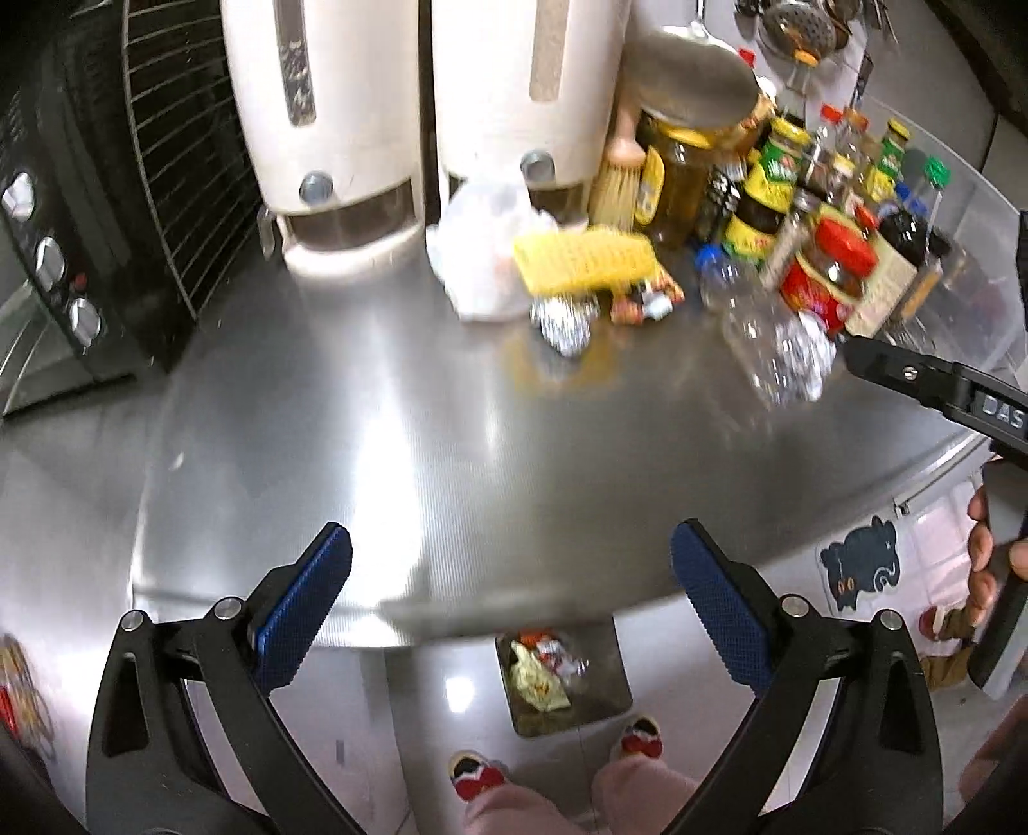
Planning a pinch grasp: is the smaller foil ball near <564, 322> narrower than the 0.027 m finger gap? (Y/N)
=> N
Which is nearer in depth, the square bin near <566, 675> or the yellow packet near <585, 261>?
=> That would be the yellow packet.
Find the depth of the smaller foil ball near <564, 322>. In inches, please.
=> About 10.1 in from the camera.
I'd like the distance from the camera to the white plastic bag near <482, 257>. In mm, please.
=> Approximately 251 mm.
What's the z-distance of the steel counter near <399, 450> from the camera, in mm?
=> It's roughly 227 mm from the lens.
